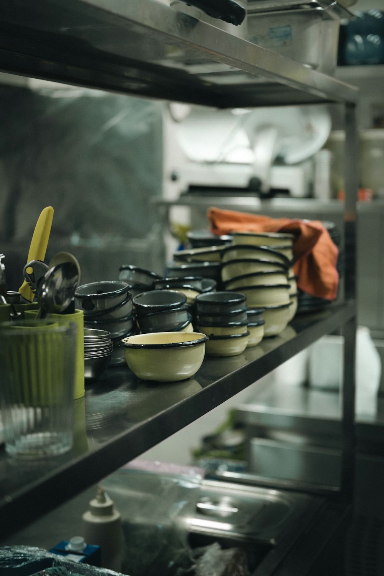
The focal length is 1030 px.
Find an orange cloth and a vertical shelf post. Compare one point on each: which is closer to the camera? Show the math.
Orange cloth: at (303, 247), depth: about 231.1 cm
Vertical shelf post: at (349, 294), depth: about 255.4 cm
Compare the depths: 231.1 < 255.4
Closer: orange cloth
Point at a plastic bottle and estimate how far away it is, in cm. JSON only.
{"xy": [105, 529], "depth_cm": 205.8}
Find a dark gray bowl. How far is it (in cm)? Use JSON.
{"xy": [158, 301], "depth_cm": 186.2}
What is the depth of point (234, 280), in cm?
205.8
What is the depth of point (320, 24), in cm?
219.5
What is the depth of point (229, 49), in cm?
169.4
